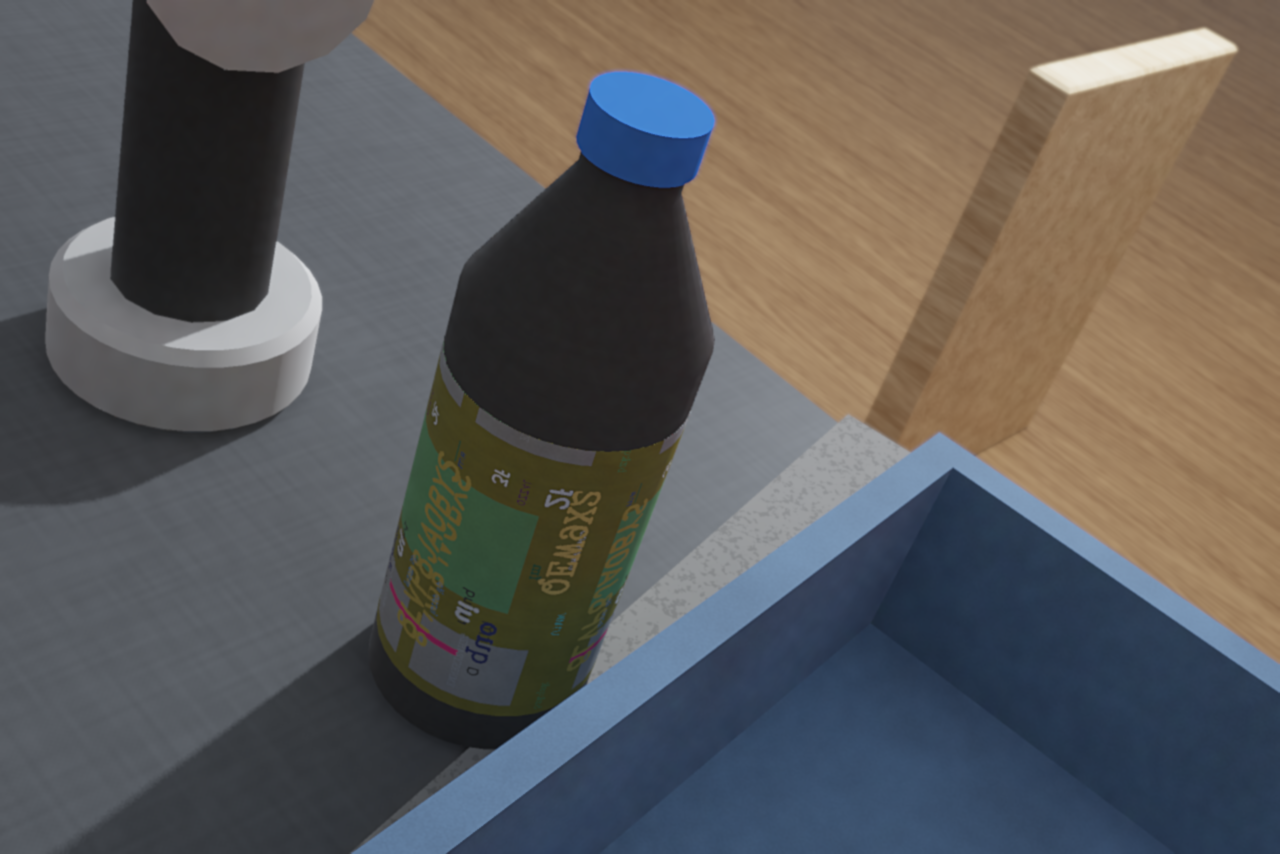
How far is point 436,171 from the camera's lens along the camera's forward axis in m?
0.690

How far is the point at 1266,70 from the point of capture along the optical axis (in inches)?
142.62

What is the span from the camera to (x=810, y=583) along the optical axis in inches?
16.74

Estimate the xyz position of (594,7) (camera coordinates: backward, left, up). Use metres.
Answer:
(-2.794, 0.083, 0.770)

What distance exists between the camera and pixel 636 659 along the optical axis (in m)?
0.377

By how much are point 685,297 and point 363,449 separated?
19.8 centimetres

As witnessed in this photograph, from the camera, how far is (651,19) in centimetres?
282.4

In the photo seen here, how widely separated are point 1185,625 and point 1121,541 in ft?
5.092

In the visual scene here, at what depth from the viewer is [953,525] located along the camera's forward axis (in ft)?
1.601

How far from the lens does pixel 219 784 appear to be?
1.338ft

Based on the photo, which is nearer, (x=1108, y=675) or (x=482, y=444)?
(x=482, y=444)

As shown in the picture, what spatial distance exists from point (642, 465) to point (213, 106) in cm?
17.9

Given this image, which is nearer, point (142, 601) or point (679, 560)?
point (142, 601)

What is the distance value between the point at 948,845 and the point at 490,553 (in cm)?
17.2

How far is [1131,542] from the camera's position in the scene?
1.937m

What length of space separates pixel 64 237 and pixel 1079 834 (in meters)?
0.419

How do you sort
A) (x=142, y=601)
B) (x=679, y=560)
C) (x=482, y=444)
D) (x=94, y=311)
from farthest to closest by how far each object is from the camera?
1. (x=679, y=560)
2. (x=94, y=311)
3. (x=142, y=601)
4. (x=482, y=444)

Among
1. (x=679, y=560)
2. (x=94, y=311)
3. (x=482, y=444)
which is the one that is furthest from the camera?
(x=679, y=560)

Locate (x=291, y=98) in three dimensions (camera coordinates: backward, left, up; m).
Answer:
(-0.471, 0.108, 0.102)

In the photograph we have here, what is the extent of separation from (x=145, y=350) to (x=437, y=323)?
0.454 feet

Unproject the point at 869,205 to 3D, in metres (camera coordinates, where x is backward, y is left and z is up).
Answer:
(-2.476, -0.373, 0.360)

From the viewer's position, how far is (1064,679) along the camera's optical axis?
1.581ft
